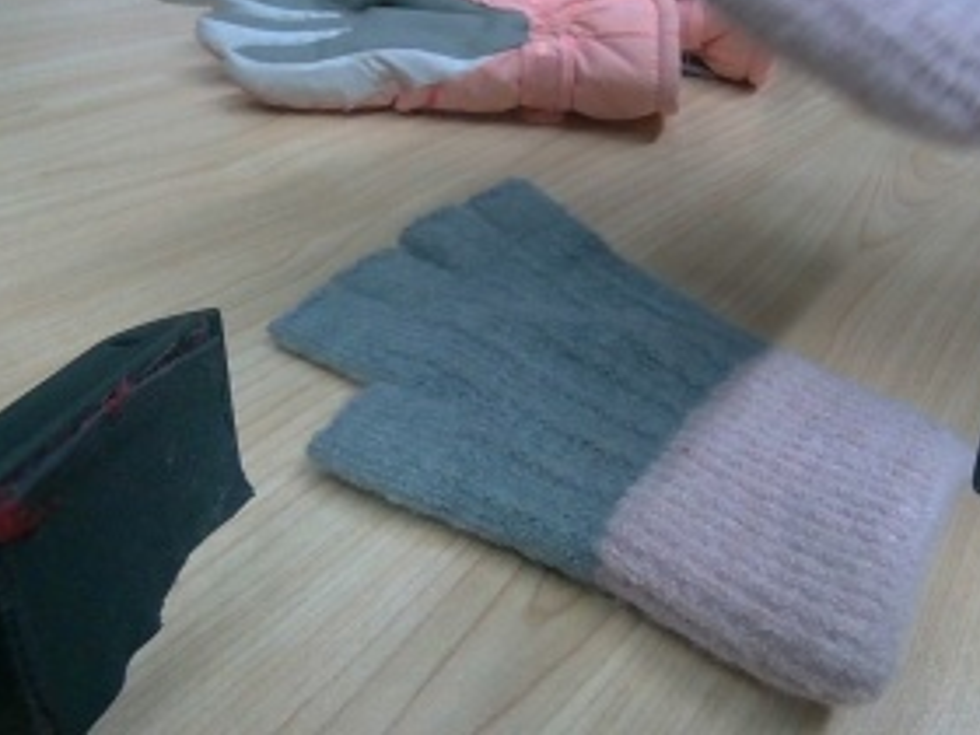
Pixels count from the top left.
> If this image were projected onto a thin translucent screen, which side of the glove cuff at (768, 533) would the knit glove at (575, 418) seem to be on, left or right, to someone standing beside the projector?
left
> If I drag the glove cuff straight toward the knit glove, which way does it move in the image, left or right?
left
> Which side of the photo, bottom or top, should a crop start from so that the glove cuff disappears before the knit glove?
bottom
